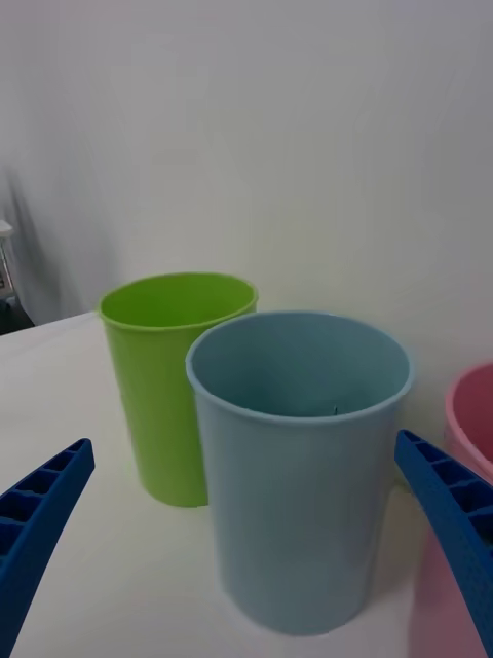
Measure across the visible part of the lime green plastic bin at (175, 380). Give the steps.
True span ≈ 23.4 cm
Opposite edges: (137, 467), (186, 274)
Span in the image = √((186 - 137)² + (467 - 274)²) = 199 px
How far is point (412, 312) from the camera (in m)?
0.392
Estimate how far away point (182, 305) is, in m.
0.500
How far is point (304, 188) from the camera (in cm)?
45.6
